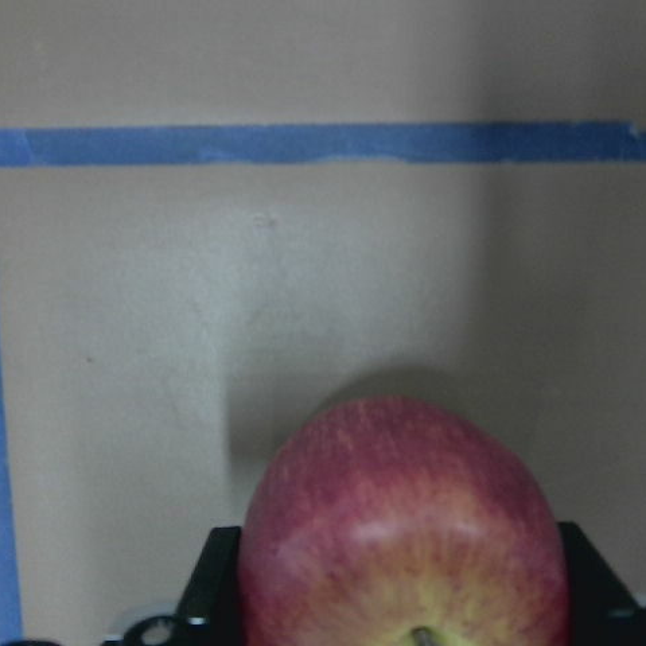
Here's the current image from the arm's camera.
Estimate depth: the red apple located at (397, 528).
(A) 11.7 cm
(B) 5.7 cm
A
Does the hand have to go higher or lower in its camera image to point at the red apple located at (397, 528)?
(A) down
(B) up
B
